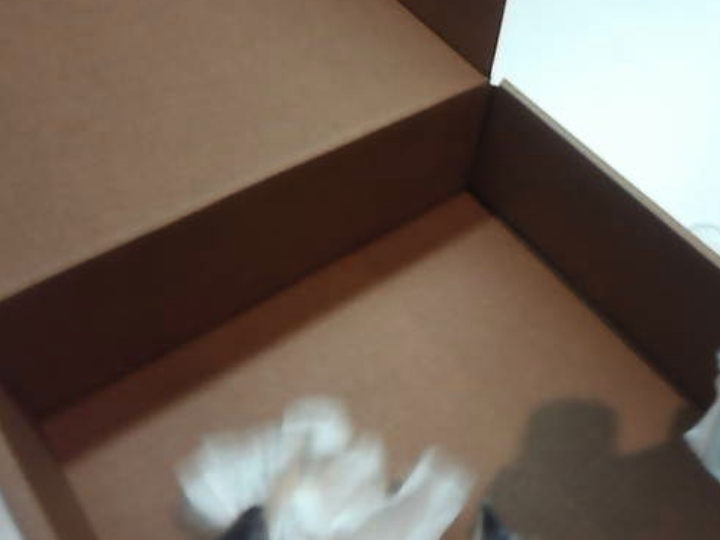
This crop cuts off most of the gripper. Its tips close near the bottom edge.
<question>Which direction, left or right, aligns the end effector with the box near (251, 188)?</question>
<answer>Left.</answer>
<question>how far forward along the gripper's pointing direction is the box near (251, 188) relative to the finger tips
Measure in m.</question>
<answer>That'd be 0.136 m.</answer>
